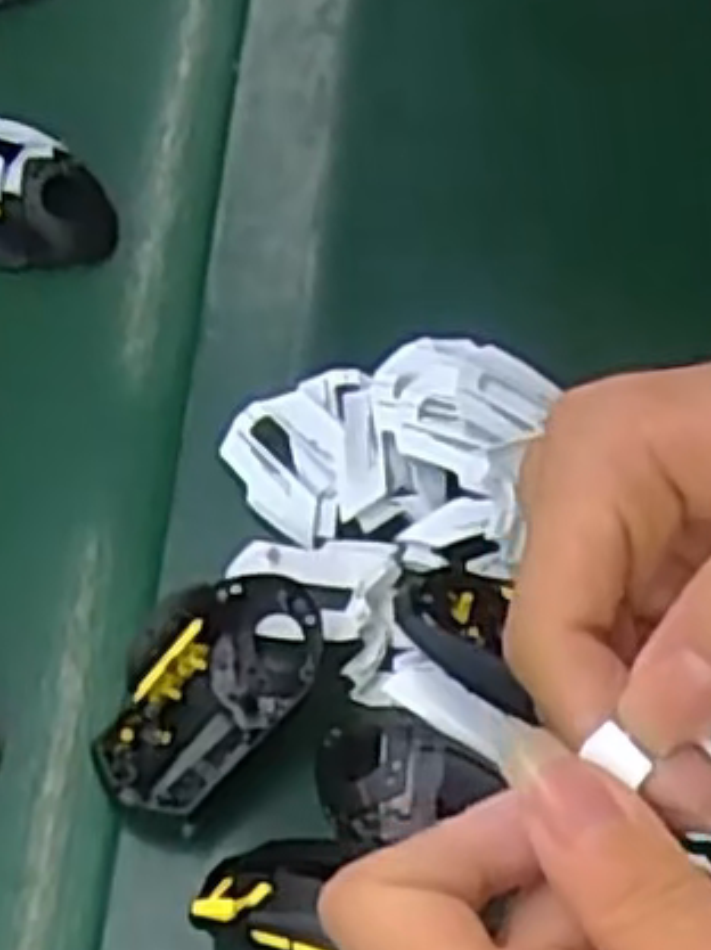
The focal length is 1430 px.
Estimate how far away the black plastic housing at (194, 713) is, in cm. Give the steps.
Edge pixels: (303, 586), (106, 792)
Real size: about 12.5 cm
Size in pixels = sqrt((303 - 106)^2 + (792 - 586)^2) = 285 px
Distance from the camera = focal length * real size / size in pixels = 1430 * 12.5 / 285 = 62.7 cm
